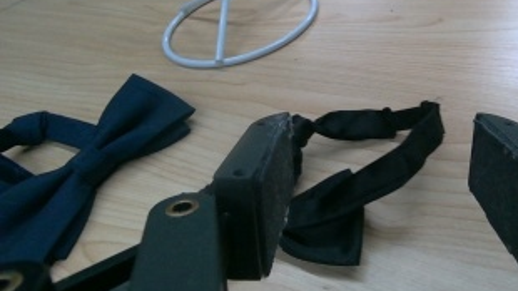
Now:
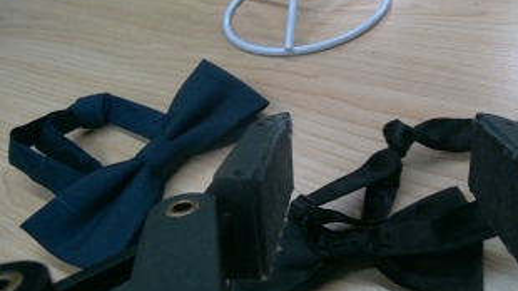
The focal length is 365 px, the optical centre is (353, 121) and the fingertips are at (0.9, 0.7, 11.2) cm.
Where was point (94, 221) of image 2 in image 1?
[23, 227]
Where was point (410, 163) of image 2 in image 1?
[315, 153]
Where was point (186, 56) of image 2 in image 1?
[126, 73]
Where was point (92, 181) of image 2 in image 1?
[21, 190]
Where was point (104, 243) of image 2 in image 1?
[32, 245]
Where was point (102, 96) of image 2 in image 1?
[39, 114]
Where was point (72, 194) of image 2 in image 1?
[3, 203]
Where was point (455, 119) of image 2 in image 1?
[350, 111]
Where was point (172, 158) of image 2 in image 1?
[102, 165]
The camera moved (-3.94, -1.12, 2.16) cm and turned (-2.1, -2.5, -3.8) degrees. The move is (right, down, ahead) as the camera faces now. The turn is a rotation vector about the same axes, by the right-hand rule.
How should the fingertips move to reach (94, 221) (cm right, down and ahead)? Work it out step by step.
Match in image 1: (23, 227)
Lens distortion: small
With the camera's turn undone = (23, 227) rotated by (2.1, 2.5, 3.8) degrees = (48, 189)
Parallax in x = 48 - 94 = -46 px
Pixels from centre = 48 - 353 = -305 px
Depth = (focal length × move right - pixels from centre × move ahead) / parallax = (365 × (-3.94) - (-305) × 2.16) / (-46) = (-1438.1 - (-658.8)) / (-46) = -779.3 / (-46) = 16.9 cm
Right of the camera = (x - centre x) × depth / focal length = (94 - 353) × 16.9 / 365 = -12.0 cm
Down from the camera = (y - centre y) × depth / focal length = (221 - 121) × 16.9 / 365 = 4.6 cm
Offset = (right, down, depth) - fingertips = (-12.0, 4.6, 16.9) - (0.9, 0.7, 11.2) = (-12.9, 3.9, 5.7) cm
Is that point where the fingertips would close? no
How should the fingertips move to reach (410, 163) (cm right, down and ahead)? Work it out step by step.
Match in image 1: (315, 153)
Lens distortion: small
With the camera's turn undone = (315, 153) rotated by (2.1, 2.5, 3.8) degrees = (330, 137)
Parallax in x = 330 - 410 = -80 px
Pixels from centre = 330 - 353 = -23 px
Depth = (focal length × move right - pixels from centre × move ahead) / parallax = (365 × (-3.94) - (-23) × 2.16) / (-80) = (-1438.1 - (-49.68)) / (-80) = -1388.42 / (-80) = 17.4 cm
Right of the camera = (x - centre x) × depth / focal length = (410 - 353) × 17.4 / 365 = 2.7 cm
Down from the camera = (y - centre y) × depth / focal length = (163 - 121) × 17.4 / 365 = 2.0 cm
Offset = (right, down, depth) - fingertips = (2.7, 2.0, 17.4) - (0.9, 0.7, 11.2) = (1.8, 1.3, 6.2) cm
Is that point where the fingertips would close? no
